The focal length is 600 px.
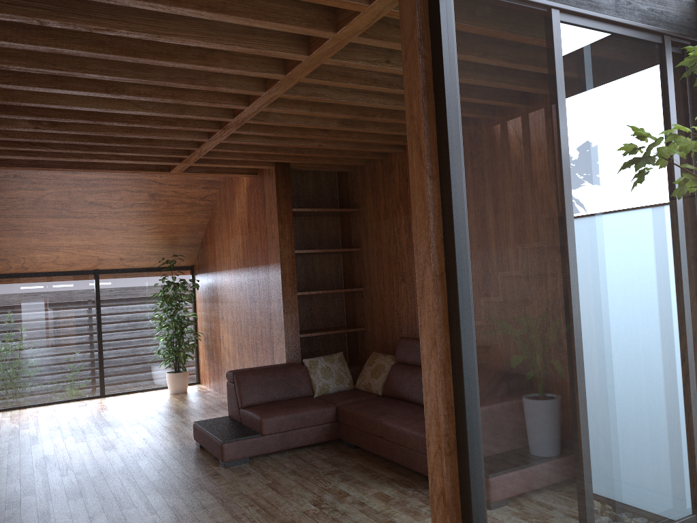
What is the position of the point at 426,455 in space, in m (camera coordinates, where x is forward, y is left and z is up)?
(3.62, -0.41, -1.14)

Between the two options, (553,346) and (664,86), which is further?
(553,346)

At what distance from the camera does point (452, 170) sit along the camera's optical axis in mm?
2029

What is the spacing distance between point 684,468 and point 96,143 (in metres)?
4.00

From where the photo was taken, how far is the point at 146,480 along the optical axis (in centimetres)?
401

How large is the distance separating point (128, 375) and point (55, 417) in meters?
1.29

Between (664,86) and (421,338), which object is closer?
(664,86)

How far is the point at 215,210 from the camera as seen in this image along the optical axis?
6993mm

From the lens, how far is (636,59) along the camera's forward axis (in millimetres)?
1439

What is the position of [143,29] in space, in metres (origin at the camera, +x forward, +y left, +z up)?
(2.44, 0.87, 0.95)

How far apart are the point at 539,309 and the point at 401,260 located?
136 inches

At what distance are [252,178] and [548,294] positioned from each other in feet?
14.9

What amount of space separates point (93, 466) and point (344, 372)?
203 cm

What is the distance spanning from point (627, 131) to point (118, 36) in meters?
2.19

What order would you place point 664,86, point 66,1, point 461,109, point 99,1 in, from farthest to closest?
point 66,1 → point 99,1 → point 461,109 → point 664,86

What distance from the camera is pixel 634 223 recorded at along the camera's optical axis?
1.46 m

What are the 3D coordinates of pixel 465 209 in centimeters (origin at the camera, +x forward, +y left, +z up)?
(201, -36, 18)

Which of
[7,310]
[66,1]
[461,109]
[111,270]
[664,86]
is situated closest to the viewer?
[664,86]

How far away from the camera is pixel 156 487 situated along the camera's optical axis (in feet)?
12.7

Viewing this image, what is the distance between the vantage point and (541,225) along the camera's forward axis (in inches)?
67.8

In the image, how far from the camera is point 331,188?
6109 mm

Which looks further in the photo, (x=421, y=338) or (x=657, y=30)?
(x=421, y=338)

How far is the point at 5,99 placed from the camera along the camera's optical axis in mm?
3168
